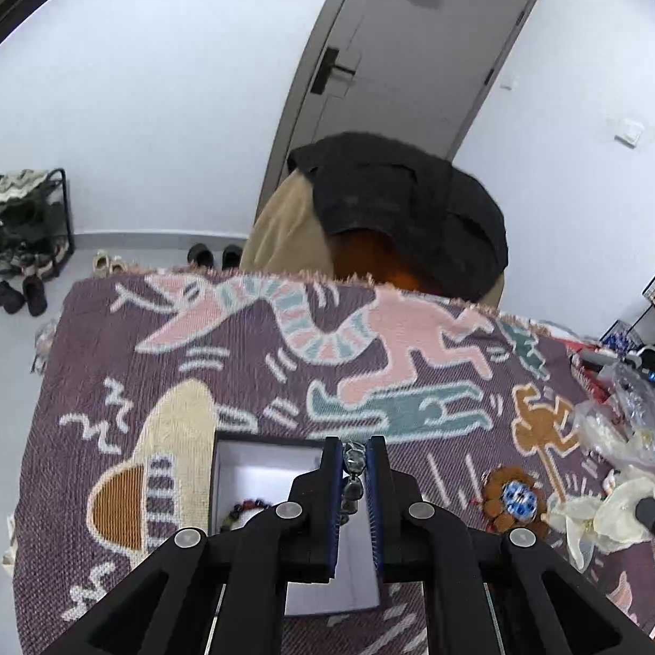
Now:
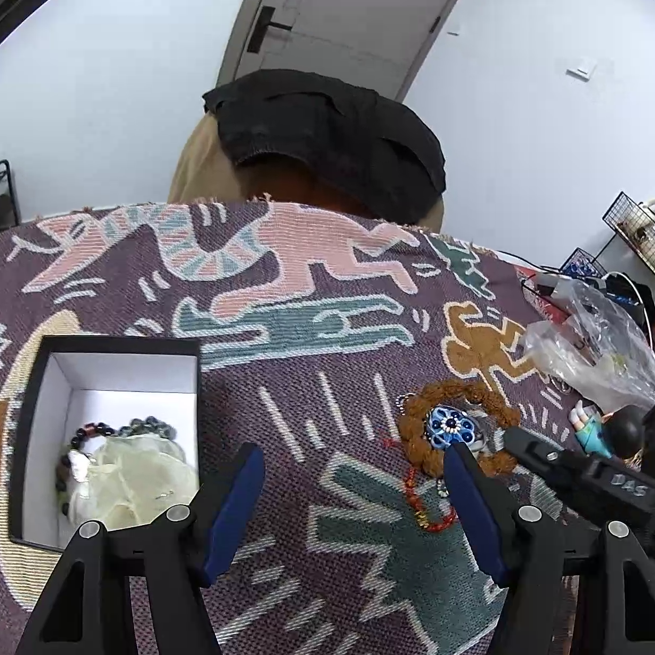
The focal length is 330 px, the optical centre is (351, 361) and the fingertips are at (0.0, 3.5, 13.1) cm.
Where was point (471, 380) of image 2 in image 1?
[532, 457]
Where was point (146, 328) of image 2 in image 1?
[283, 409]
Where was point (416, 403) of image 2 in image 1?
[495, 478]
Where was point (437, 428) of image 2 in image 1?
[509, 498]
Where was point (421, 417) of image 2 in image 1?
[499, 490]
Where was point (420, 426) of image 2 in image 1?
[498, 496]
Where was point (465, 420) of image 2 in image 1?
[531, 492]
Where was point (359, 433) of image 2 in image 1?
[457, 503]
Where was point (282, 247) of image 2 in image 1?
[388, 334]
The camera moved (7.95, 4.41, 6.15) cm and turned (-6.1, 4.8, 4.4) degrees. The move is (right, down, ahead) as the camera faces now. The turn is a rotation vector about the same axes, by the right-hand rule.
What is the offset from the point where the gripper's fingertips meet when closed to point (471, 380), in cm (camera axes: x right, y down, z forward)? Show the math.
In image 1: (532, 457)
Lens distortion: too large to triangulate
Depth ~ 32.0 cm
Right of the camera ~ 12.2 cm
Down from the camera ~ 2.0 cm
From the fingertips = (right, down, depth) - fingertips = (12.2, 2.0, 32.0) - (0.0, 3.5, 13.1) = (12.2, -1.5, 18.9) cm
Between the fingers? no
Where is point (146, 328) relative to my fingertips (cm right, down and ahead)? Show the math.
In image 1: (283, 409)
Lens distortion: too large to triangulate
Depth ~ 22.2 cm
Right of the camera ~ -16.2 cm
Down from the camera ~ -2.6 cm
From the fingertips = (right, down, depth) - fingertips = (-16.2, -2.6, 22.2) - (0.0, 3.5, 13.1) = (-16.2, -6.1, 9.1) cm
Between the fingers? no
